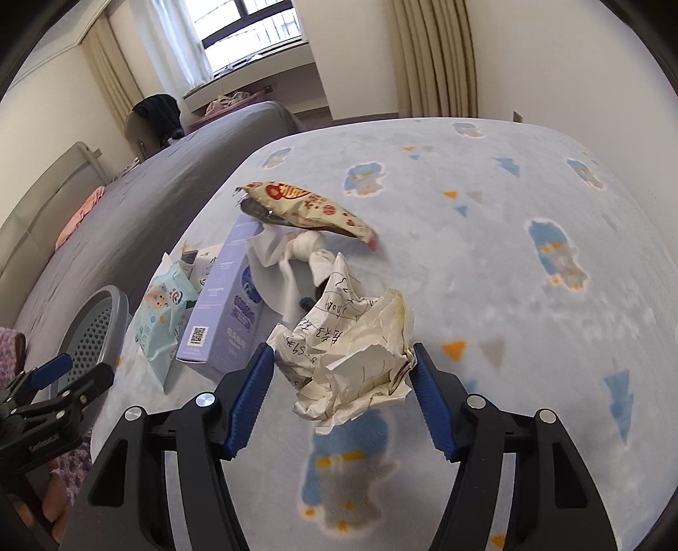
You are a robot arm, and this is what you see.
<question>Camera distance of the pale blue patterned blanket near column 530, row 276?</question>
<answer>~168 mm</answer>
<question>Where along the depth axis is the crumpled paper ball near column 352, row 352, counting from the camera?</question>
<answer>~96 mm</answer>
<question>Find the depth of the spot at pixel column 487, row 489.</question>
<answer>~38 mm</answer>
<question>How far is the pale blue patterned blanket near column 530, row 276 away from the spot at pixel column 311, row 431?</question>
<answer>~198 mm</answer>
